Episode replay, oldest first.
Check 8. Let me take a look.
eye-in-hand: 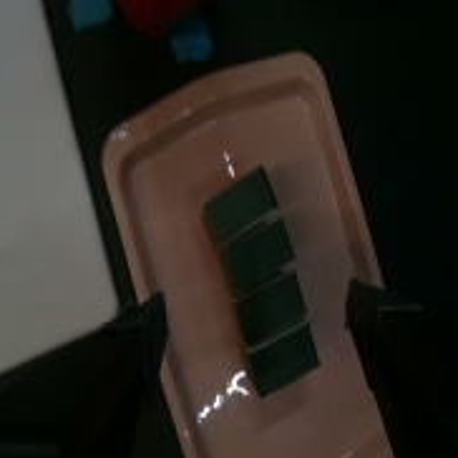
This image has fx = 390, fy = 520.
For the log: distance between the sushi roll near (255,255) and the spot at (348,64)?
~122 millimetres
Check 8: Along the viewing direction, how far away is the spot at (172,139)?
~240 millimetres
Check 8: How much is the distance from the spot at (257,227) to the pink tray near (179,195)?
~52 millimetres
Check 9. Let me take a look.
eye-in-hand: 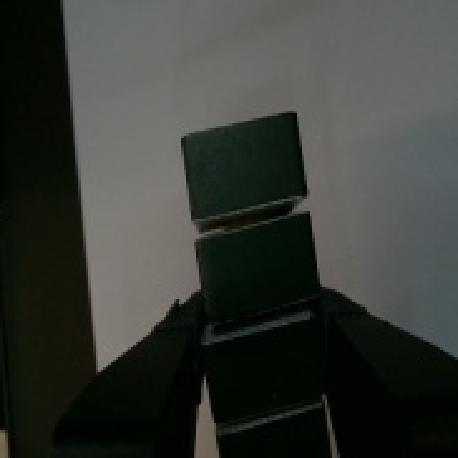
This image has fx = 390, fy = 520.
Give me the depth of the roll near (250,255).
~112 millimetres
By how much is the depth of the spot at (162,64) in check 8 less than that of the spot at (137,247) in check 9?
36 millimetres
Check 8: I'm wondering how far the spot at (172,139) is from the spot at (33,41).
~88 millimetres
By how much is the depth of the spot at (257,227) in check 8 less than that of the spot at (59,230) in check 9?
88 millimetres
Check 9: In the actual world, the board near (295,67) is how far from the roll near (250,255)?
~147 millimetres
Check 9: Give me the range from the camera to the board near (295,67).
~233 millimetres
